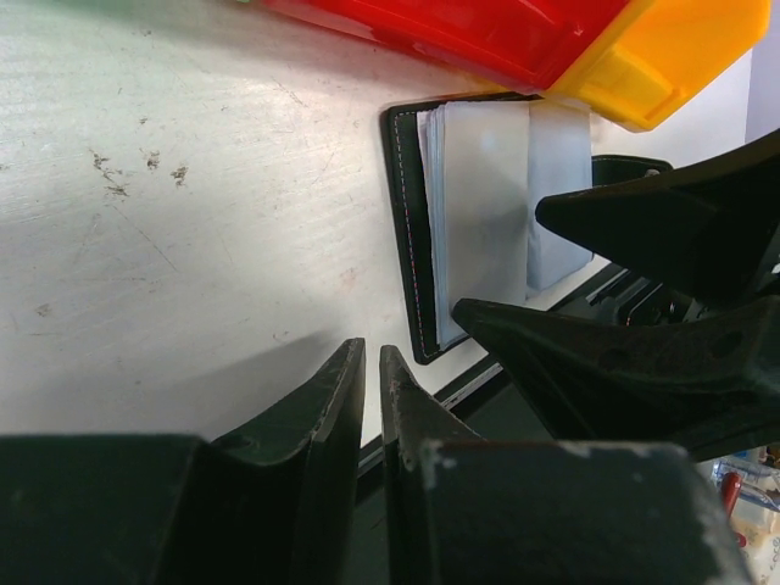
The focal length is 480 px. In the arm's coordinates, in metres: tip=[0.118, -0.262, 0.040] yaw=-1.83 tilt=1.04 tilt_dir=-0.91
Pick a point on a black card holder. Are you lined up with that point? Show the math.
Black card holder: at (399, 121)
Where the gripper would land if lowered vertically: (322, 340)
Offset right in the picture ≈ 0.030 m
Offset up in the picture ≈ 0.077 m
Picture right, in the arm's axes = (cos(yaw), sin(yaw)) = (cos(-1.83), sin(-1.83)) = (-0.256, -0.967)
Picture up, in the arm's axes = (-sin(yaw), cos(yaw)) = (0.967, -0.256)
Move = offset right × picture right + offset up × picture up = 0.030 × (-0.256, -0.967) + 0.077 × (0.967, -0.256) = (0.067, -0.049) m
Goal = tip + move = (0.118, -0.262) + (0.067, -0.049) = (0.185, -0.311) m
Distance to move = √(0.067² + (-0.049)²) = 0.083 m
Lined up (within 0.02 m)? 0.083 ≥ 0.02, so no
